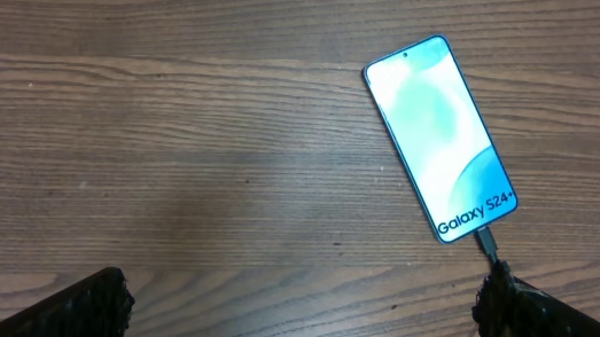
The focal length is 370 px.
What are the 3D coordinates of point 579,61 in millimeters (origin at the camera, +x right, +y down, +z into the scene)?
(246, -94, 314)

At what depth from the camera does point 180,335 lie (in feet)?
0.940

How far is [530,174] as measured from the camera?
310 millimetres

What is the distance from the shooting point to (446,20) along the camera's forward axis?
304 millimetres

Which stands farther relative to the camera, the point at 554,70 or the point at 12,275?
the point at 554,70

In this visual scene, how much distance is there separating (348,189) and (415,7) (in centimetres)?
16.1

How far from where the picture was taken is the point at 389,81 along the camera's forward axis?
29.1 cm

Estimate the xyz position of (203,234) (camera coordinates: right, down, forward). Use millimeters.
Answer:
(-73, 50, 288)

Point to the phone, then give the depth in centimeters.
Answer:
[441,140], 29.4 centimeters

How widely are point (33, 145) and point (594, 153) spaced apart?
0.455 meters

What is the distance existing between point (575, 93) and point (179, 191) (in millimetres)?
343

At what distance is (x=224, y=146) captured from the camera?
0.946ft

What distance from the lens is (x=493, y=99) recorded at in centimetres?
30.7

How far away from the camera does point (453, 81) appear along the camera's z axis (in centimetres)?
29.4

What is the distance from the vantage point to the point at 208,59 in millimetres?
288

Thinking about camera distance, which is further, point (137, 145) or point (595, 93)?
point (595, 93)

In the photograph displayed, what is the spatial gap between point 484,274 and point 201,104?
0.267 m
